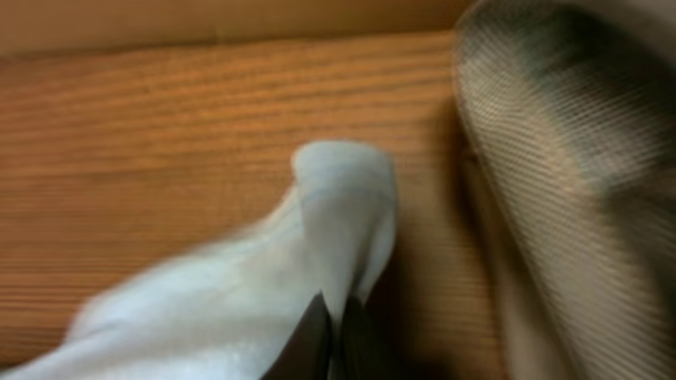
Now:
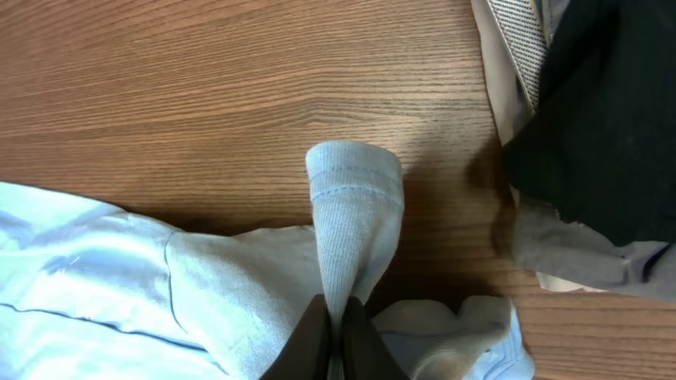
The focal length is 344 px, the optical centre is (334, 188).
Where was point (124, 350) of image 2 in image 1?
out of view
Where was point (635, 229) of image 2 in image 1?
moved
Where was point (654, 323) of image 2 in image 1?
out of view
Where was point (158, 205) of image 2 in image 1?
out of view
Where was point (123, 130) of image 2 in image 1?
out of view
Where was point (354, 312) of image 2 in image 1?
on the gripper
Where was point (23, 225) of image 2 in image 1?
out of view
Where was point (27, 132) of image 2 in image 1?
out of view
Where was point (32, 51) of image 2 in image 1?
out of view
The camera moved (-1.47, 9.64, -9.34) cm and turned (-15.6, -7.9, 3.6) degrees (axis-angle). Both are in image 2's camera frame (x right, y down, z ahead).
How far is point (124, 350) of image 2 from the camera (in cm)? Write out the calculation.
Match in image 1: out of view, so can't triangulate
Depth by eye ≈ 37.8 cm
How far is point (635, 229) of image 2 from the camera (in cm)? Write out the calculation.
Match in image 1: it moved, so can't triangulate
Depth by eye ≈ 13.1 cm
